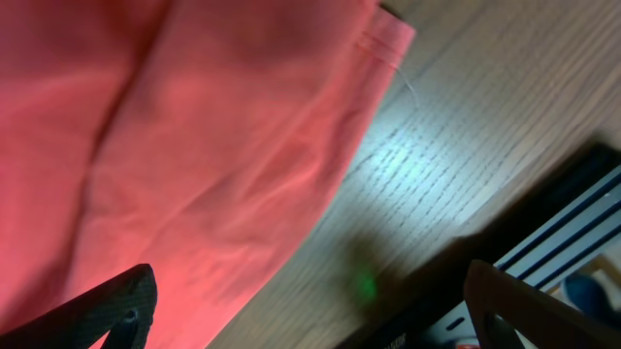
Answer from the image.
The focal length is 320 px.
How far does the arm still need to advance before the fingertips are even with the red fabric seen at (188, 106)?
8.5 cm

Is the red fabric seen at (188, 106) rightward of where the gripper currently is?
no

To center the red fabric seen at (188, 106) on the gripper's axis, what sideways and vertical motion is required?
left by 6.0 cm, up by 3.6 cm

